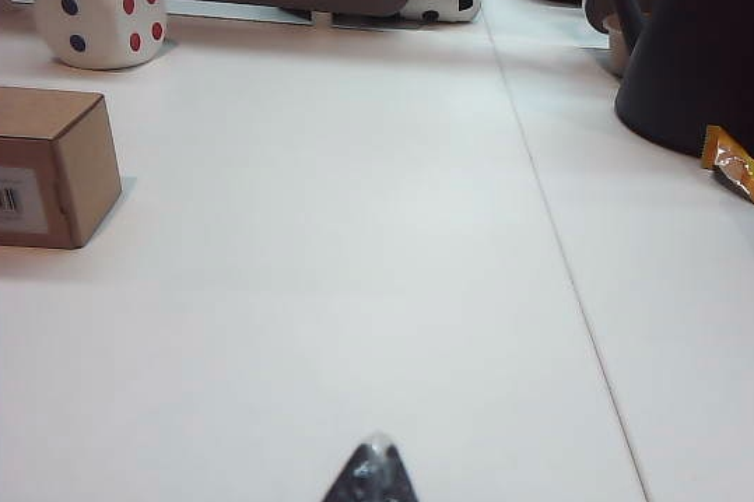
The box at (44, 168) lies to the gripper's left.
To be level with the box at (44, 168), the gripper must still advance 0.22 m.
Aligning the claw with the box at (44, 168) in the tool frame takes 0.20 m to the left and 0.08 m down.
